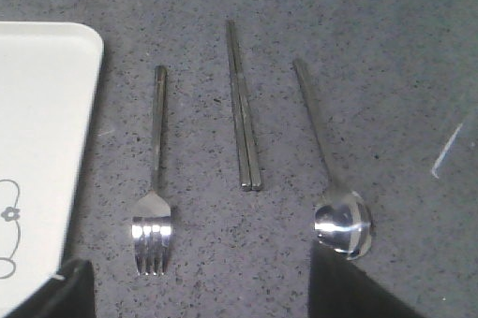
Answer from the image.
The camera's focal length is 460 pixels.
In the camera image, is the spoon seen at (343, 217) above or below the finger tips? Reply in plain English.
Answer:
The spoon seen at (343, 217) appears above the finger tips in the camera image.
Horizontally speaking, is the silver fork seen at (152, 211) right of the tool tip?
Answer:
no
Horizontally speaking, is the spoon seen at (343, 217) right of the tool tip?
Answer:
yes
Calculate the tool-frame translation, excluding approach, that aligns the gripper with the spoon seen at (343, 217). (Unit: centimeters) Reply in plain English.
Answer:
It's 9.1 centimeters right and 6.6 centimeters down in the gripper's frame.
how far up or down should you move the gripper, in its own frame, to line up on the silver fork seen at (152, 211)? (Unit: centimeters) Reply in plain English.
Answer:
The gripper should go 6.3 centimeters down.
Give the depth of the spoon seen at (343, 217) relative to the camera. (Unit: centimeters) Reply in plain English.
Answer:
Roughly 29.8 centimeters.
